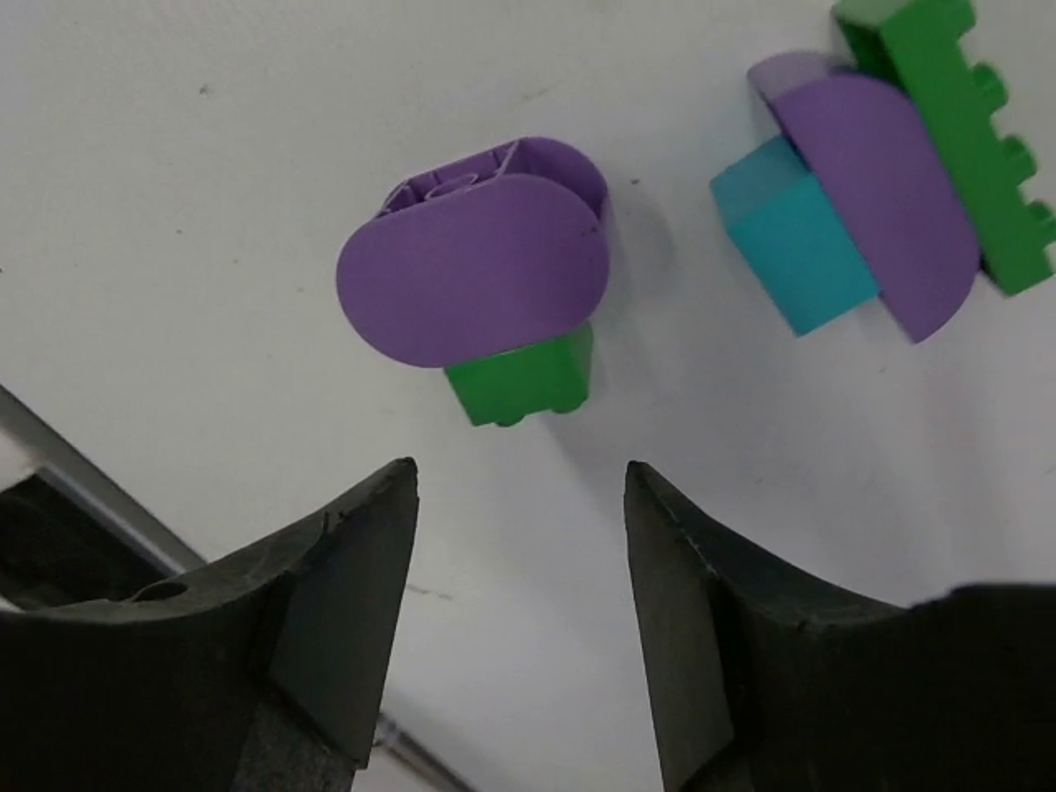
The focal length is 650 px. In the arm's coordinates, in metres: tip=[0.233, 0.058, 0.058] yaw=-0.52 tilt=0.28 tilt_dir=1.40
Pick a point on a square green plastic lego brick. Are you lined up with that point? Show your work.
Square green plastic lego brick: at (500, 388)
Spot straight below the gripper: (528, 422)
Gap right in the picture ≈ -0.006 m
Gap up in the picture ≈ 0.010 m
Picture right, in the arm's axes = (cos(yaw), sin(yaw)) = (cos(-0.52), sin(-0.52)) = (0.868, -0.497)
Picture up, in the arm's axes = (-sin(yaw), cos(yaw)) = (0.497, 0.868)
Move = gap right × picture right + gap up × picture up = -0.006 × (0.868, -0.497) + 0.010 × (0.497, 0.868) = (0.000, 0.012) m
Goal = tip + move = (0.233, 0.058) + (0.000, 0.012) = (0.233, 0.070) m
Distance to move = √(0.000² + 0.012²) = 0.012 m
Lined up (within 0.02 m)? 0.012 < 0.02, so yes
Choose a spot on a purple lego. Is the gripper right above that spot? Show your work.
Purple lego: at (482, 259)
Spot straight below the gripper: (528, 422)
Gap right in the picture ≈ -0.009 m
Gap up in the picture ≈ 0.044 m
Picture right, in the arm's axes = (cos(yaw), sin(yaw)) = (cos(-0.52), sin(-0.52)) = (0.868, -0.497)
Picture up, in the arm's axes = (-sin(yaw), cos(yaw)) = (0.497, 0.868)
Move = gap right × picture right + gap up × picture up = -0.009 × (0.868, -0.497) + 0.044 × (0.497, 0.868) = (0.014, 0.043) m
Goal = tip + move = (0.233, 0.058) + (0.014, 0.043) = (0.247, 0.101) m
Distance to move = √(0.014² + 0.043²) = 0.045 m
Lined up (within 0.02 m)? 0.045 ≥ 0.02, so no
